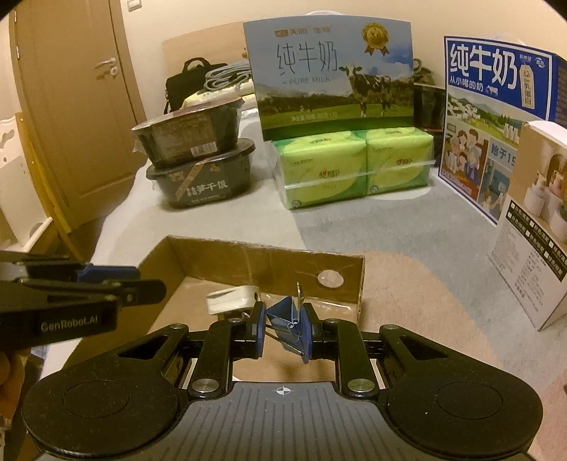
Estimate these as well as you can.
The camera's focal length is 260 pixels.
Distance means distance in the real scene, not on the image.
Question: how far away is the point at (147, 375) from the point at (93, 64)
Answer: 183.2 cm

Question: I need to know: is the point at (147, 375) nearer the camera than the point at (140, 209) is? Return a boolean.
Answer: true

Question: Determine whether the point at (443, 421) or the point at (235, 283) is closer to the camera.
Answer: the point at (443, 421)

